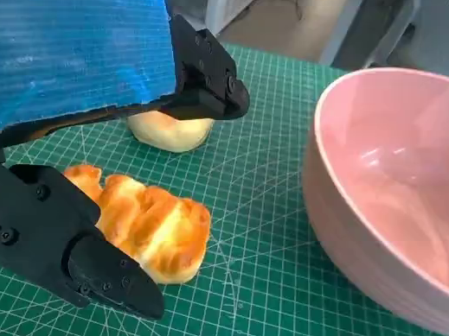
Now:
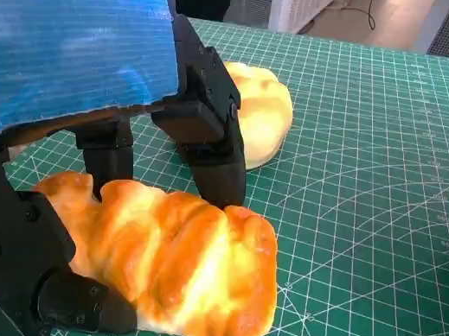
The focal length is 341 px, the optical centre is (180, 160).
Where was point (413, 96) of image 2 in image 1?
[301, 97]
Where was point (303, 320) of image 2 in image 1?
[218, 244]
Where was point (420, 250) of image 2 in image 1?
[291, 201]
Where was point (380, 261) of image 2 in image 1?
[266, 208]
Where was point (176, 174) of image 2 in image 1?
[134, 154]
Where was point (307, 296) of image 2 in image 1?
[221, 230]
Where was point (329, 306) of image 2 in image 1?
[234, 235]
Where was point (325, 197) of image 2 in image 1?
[236, 169]
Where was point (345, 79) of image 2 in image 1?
[257, 83]
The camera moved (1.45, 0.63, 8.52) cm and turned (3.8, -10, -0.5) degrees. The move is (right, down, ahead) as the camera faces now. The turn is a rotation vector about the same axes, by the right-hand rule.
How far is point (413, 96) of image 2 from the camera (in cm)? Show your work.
In image 1: (301, 97)
Lens distortion: small
Without the rotation = (301, 97) rotated by (-3.8, 10, 0.5) degrees = (372, 117)
Disparity in x = 372 - 413 = -41 px
Pixels from centre = 372 - 180 = 192 px
Depth = (focal length * move right - pixels from centre * move ahead) / disparity = (341 * 1.45 - 192 * 8.52) / (-41) = (494.45 - 1635.84) / (-41) = -1141.39 / (-41) = 27.8 cm
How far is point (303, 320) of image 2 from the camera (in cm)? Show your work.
In image 1: (218, 244)
Lens distortion: small
Without the rotation = (218, 244) rotated by (-3.8, 10, 0.5) degrees = (281, 273)
Disparity in y = 273 - 320 = -47 px
Pixels from centre = 273 - 160 = 113 px
Depth = (focal length * move down - pixels from centre * move ahead) / disparity = (341 * 0.63 - 113 * 8.52) / (-47) = (214.83 - 962.76) / (-47) = -747.93 / (-47) = 15.9 cm
